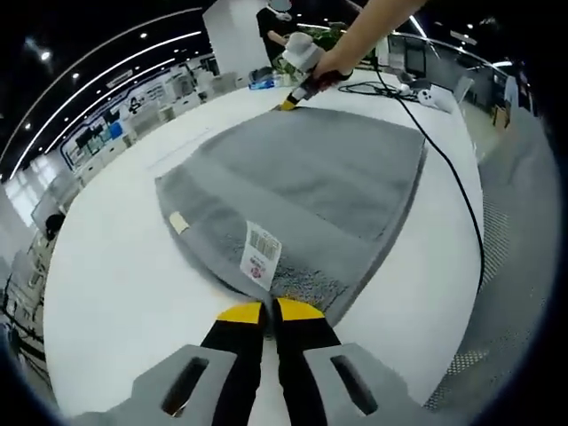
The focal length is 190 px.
Q: Along the viewing direction, how far away is the surface at (219, 272)?
A: 27.1 centimeters
B: 93.7 centimeters
C: 50.4 centimeters
D: 14.6 centimeters
A: D: 14.6 centimeters
Q: I'd like the distance from the camera to the surface at (189, 83).
A: 84.1 centimeters
B: 143.5 centimeters
C: 244.9 centimeters
D: 417.9 centimeters
A: C: 244.9 centimeters
Q: Tell me the distance between the surface at (349, 342) and the surface at (312, 225).
A: 20.9 centimeters
B: 9.9 centimeters
A: B: 9.9 centimeters
Q: Which is the more faraway one, the surface at (185, 111) or the surface at (339, 256)?
A: the surface at (339, 256)
B: the surface at (185, 111)
A: B: the surface at (185, 111)
Q: Need to know if the surface at (349, 342) is further from the camera than the surface at (312, 225).
A: Yes
B: No
A: B: No
Q: Check whether the distance from the camera to the surface at (234, 235) exceeds 29 centimeters.
A: No
B: Yes
A: A: No
Q: So how far is the surface at (185, 111) from the surface at (339, 256)?
A: 77.9 centimeters
B: 280.0 centimeters
C: 41.1 centimeters
D: 147.7 centimeters
A: B: 280.0 centimeters
Q: how far between the surface at (234, 235) and the surface at (189, 83)
A: 687.3 centimeters
B: 189.9 centimeters
C: 361.3 centimeters
D: 99.8 centimeters
A: C: 361.3 centimeters
